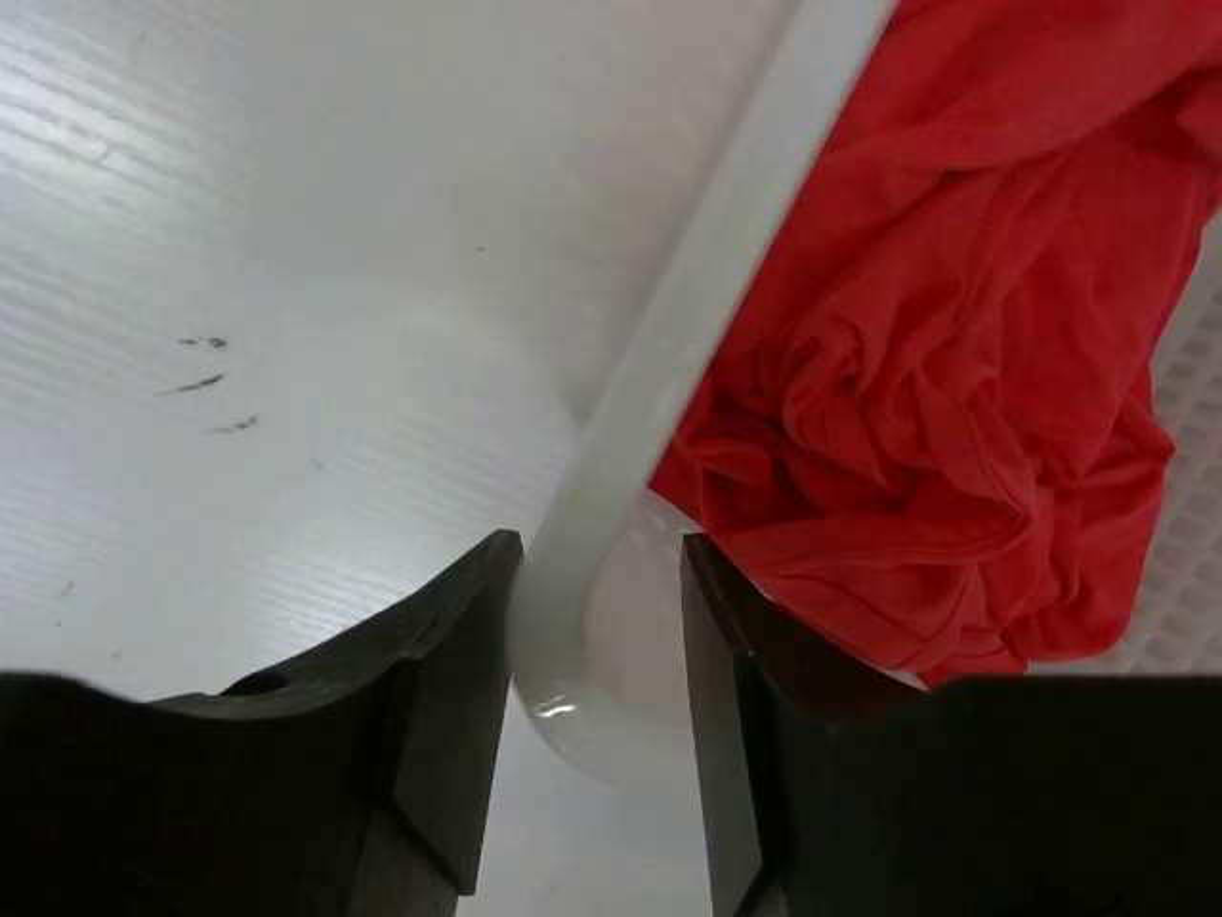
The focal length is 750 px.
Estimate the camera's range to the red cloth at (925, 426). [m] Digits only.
0.170
